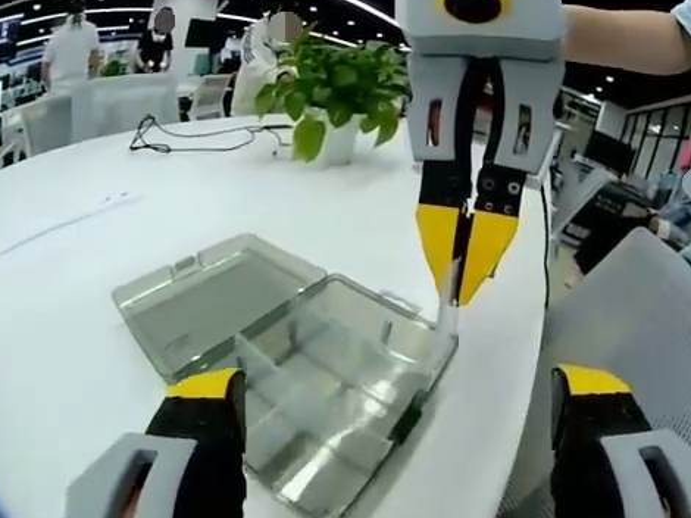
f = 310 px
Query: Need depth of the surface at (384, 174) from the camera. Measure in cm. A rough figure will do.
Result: 69 cm
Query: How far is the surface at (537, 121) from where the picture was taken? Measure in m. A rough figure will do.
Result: 0.11 m
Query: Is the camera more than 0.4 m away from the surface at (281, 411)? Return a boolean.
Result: False
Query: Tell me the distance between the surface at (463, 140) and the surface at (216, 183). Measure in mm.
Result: 473 mm
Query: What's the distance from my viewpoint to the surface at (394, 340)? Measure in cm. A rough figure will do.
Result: 24 cm
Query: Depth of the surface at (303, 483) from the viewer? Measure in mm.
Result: 148 mm
